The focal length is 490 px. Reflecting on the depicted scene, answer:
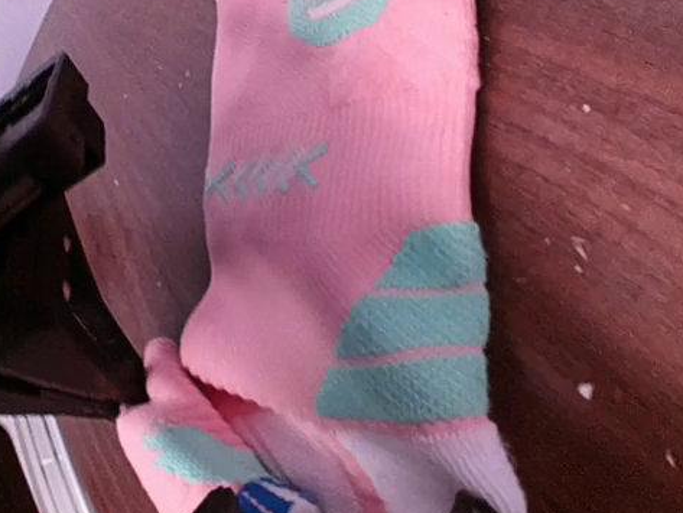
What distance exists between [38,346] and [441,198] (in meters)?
0.096

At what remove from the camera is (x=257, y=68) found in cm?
14.8

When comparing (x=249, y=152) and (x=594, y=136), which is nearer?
(x=594, y=136)

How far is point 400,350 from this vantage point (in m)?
0.098

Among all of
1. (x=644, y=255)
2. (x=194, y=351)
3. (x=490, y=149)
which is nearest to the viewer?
(x=644, y=255)

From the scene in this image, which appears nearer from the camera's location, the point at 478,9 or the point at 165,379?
the point at 478,9

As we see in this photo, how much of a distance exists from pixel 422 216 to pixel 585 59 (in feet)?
0.170

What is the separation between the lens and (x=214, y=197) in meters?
0.151

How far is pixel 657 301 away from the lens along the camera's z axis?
8.0cm

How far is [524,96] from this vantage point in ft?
0.334

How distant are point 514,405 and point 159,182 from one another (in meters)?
0.159

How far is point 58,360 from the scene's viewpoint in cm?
10.6

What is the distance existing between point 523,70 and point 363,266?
59 millimetres

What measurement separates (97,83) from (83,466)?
0.219 meters

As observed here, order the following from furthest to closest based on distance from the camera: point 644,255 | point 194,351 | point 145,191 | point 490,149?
point 145,191 → point 194,351 → point 490,149 → point 644,255

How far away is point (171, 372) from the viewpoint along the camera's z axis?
14.5 centimetres

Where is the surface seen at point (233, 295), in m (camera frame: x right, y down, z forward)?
(-0.030, 0.011, 0.134)

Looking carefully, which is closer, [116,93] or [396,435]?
[396,435]

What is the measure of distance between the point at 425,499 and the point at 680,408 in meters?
0.054

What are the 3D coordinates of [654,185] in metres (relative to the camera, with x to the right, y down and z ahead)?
(0.062, -0.014, 0.082)

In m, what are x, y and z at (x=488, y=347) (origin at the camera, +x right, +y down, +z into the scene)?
(0.031, 0.019, 0.100)

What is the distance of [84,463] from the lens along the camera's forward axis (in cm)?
20.9

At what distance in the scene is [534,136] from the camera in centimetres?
9.9
